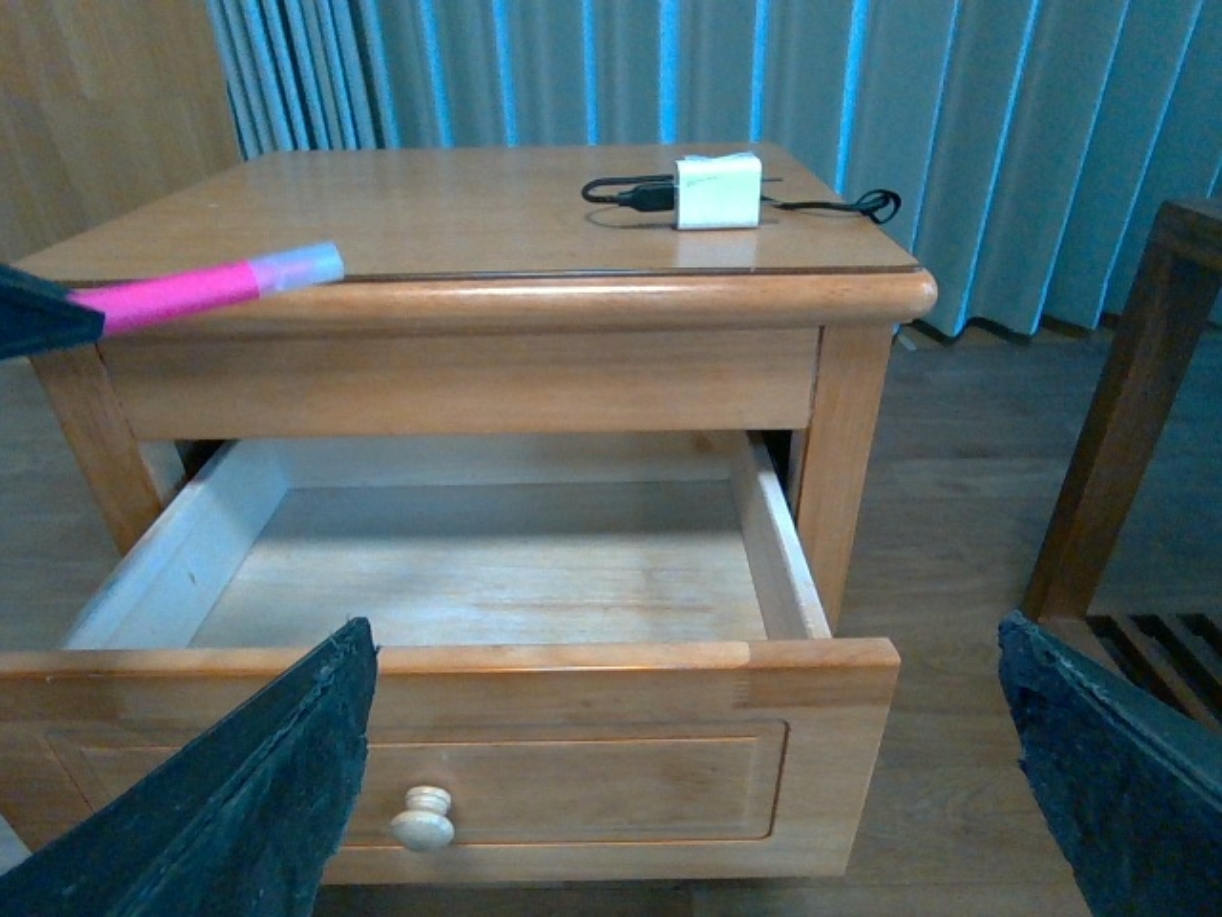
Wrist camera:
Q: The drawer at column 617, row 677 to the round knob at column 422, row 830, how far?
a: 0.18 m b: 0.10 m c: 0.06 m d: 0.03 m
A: b
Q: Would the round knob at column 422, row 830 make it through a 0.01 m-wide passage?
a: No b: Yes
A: a
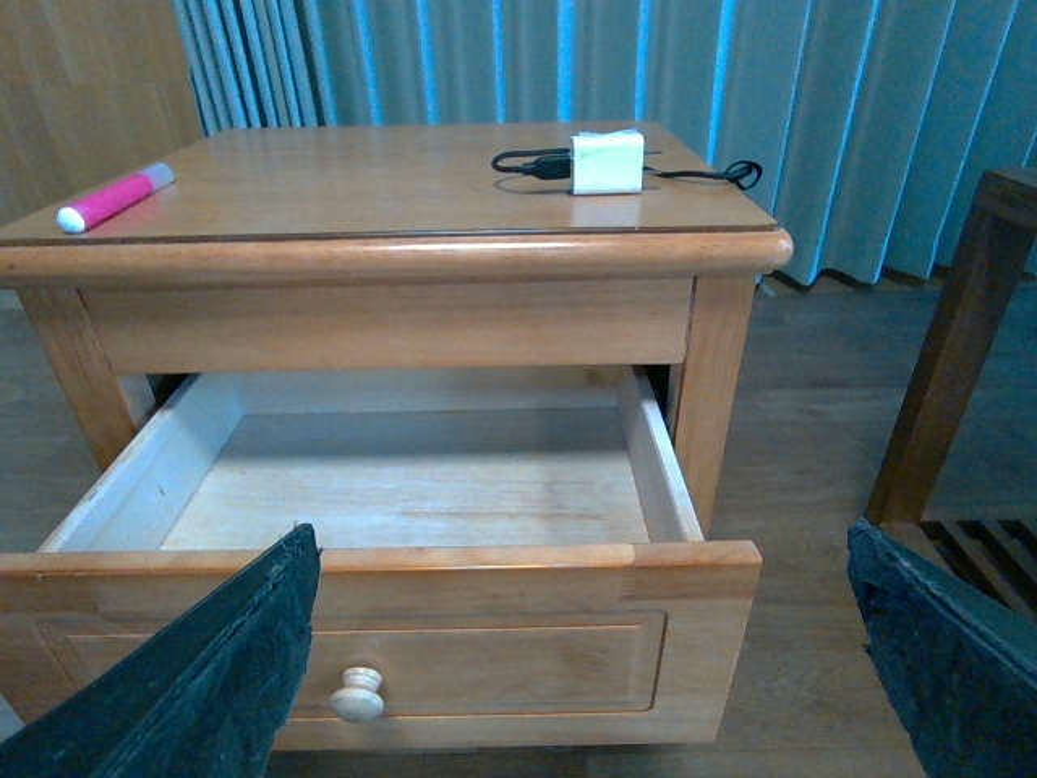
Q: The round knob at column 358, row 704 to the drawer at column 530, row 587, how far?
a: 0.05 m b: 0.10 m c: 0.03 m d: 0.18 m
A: b
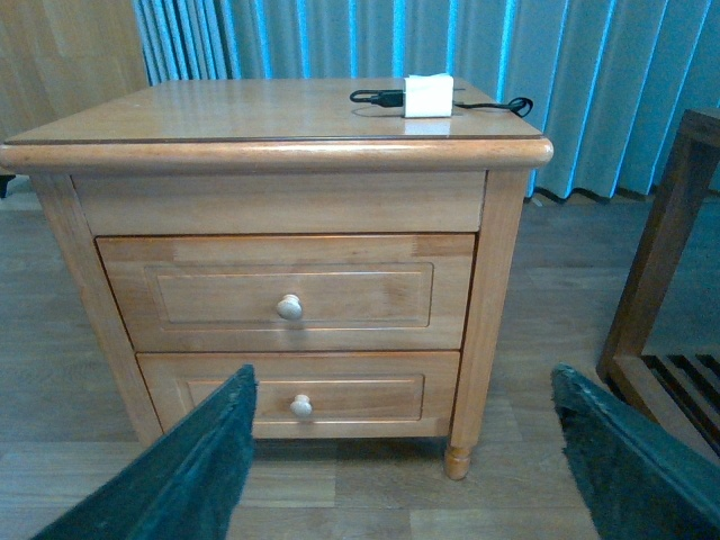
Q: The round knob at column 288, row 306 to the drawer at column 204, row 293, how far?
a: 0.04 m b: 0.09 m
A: b
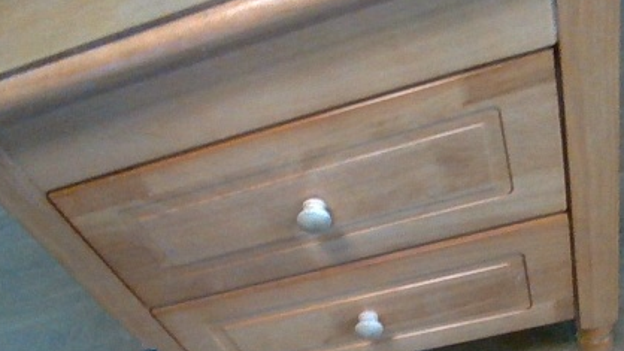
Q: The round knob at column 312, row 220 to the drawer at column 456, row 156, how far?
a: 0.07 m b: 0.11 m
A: b
